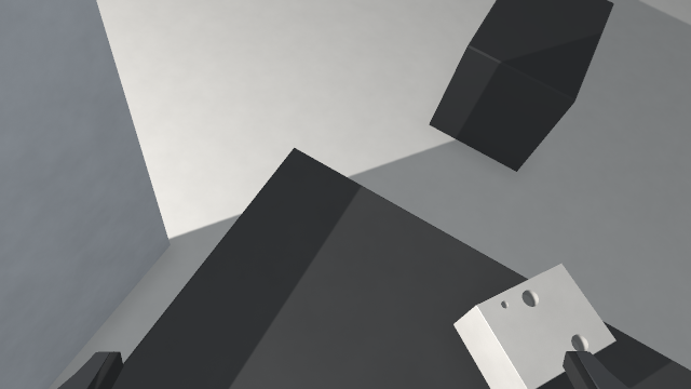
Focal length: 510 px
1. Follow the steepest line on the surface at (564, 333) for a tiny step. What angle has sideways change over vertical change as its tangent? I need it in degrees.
90°
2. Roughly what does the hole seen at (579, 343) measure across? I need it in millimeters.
16 mm
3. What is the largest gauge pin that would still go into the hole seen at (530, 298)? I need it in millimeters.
16 mm
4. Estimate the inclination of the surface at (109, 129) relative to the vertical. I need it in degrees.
0°
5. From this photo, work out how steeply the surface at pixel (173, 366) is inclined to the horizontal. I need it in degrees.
0°
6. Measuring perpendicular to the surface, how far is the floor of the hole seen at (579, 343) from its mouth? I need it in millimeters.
15 mm
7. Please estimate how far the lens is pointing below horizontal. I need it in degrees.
58°
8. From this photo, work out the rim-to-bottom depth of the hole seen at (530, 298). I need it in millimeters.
12 mm
